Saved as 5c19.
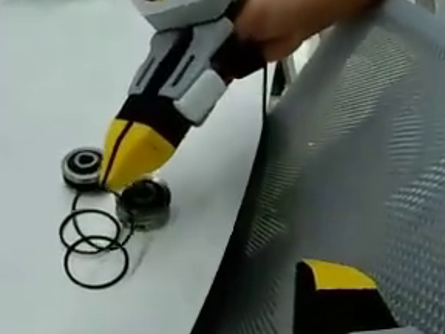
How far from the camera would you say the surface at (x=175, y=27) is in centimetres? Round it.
23 centimetres
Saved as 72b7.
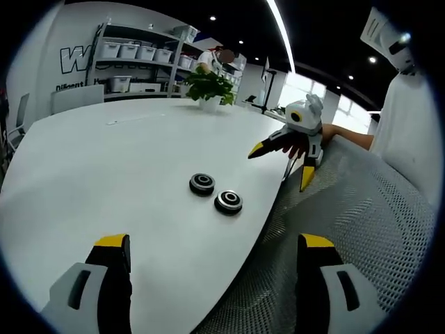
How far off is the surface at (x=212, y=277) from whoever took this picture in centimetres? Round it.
13 centimetres
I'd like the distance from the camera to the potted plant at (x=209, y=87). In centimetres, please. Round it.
84 centimetres
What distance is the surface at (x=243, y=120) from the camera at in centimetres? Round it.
102 centimetres
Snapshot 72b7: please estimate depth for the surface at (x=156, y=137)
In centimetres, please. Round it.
41 centimetres
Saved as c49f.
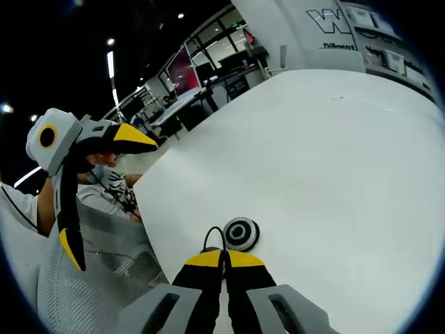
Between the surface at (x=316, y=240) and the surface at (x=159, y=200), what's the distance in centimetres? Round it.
32 centimetres
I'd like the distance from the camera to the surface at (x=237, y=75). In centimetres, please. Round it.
162 centimetres
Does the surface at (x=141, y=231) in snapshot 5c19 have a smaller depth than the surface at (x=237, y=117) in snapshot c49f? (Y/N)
Y
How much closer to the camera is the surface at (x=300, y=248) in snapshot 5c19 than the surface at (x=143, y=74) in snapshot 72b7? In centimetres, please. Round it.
193 centimetres
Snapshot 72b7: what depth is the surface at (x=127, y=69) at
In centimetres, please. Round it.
181 centimetres
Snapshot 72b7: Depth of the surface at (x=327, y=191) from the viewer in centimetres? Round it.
19 centimetres
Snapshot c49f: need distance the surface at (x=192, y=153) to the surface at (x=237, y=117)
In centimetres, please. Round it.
18 centimetres
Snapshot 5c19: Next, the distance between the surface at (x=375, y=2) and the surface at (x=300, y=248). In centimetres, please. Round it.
23 centimetres
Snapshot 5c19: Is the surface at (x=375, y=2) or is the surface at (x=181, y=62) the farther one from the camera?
the surface at (x=375, y=2)
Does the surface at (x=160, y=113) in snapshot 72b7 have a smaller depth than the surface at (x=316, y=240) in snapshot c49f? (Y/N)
N
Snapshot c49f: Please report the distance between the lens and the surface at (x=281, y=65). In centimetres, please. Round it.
146 centimetres
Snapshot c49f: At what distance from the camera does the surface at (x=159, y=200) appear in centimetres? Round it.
32 centimetres
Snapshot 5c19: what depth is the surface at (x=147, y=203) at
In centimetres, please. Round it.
23 centimetres
